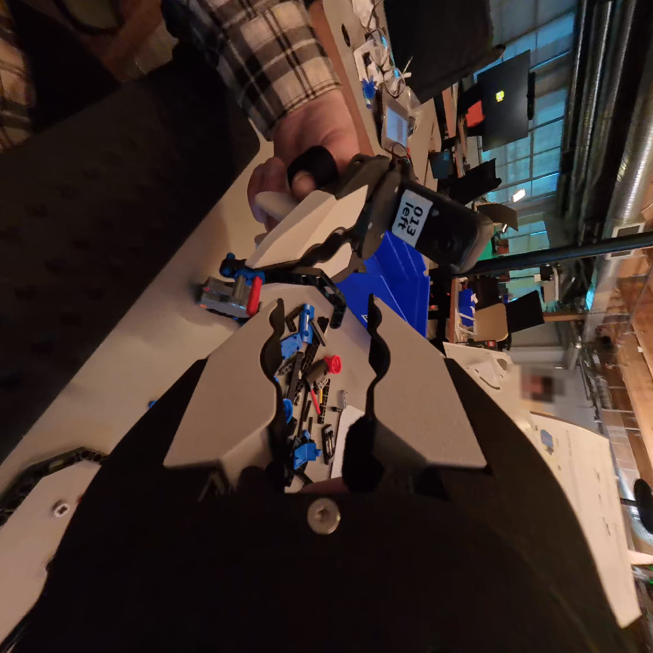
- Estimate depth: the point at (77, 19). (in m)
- 0.246 m from the camera.
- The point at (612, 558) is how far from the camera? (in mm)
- That's 442 mm.
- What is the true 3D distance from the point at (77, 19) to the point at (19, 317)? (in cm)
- Roughly 29.1 cm.
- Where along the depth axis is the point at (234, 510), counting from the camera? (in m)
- About 0.050 m.
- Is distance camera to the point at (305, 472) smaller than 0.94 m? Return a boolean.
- true
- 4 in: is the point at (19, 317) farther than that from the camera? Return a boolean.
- true
